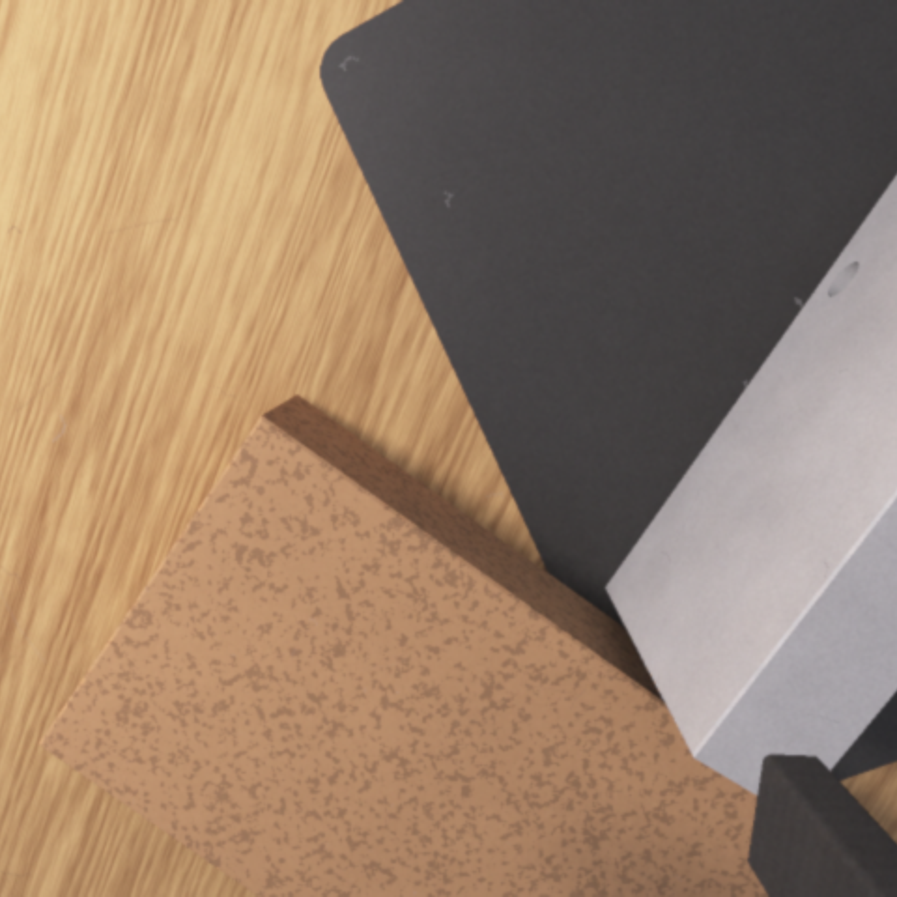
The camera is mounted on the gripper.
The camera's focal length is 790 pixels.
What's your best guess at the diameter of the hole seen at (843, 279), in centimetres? 1.0
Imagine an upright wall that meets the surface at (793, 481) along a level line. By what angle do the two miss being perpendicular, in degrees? 90
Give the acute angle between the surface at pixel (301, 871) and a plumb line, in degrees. 90
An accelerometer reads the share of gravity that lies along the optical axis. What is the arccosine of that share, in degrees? 11
